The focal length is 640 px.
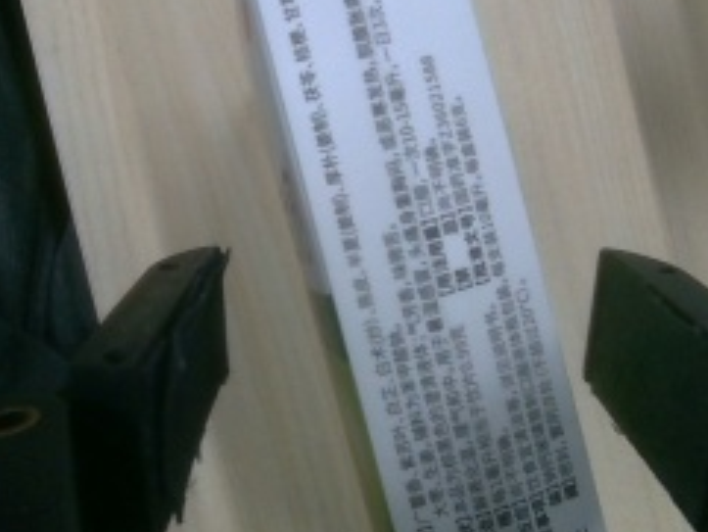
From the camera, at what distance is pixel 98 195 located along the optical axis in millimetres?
165

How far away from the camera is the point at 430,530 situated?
0.081 metres

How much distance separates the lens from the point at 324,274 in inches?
3.17

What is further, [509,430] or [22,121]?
[22,121]

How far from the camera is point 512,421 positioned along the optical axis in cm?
8.1

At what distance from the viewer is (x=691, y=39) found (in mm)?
184

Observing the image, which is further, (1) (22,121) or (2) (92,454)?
(1) (22,121)

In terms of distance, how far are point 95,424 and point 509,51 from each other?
0.151 meters

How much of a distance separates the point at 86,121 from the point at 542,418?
13.7 cm

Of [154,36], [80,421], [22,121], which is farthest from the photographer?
[22,121]

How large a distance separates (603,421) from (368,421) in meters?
0.126

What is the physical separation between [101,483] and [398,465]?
3.5 centimetres

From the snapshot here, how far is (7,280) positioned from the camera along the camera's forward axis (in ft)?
0.812

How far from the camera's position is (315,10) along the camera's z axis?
0.252ft

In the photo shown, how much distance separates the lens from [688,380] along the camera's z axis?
78mm

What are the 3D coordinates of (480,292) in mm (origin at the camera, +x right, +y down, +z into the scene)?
(16, 3, 80)

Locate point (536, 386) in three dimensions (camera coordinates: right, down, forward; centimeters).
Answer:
(2.3, 1.5, 8.2)

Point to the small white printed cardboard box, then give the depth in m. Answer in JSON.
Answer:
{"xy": [418, 277], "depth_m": 0.079}
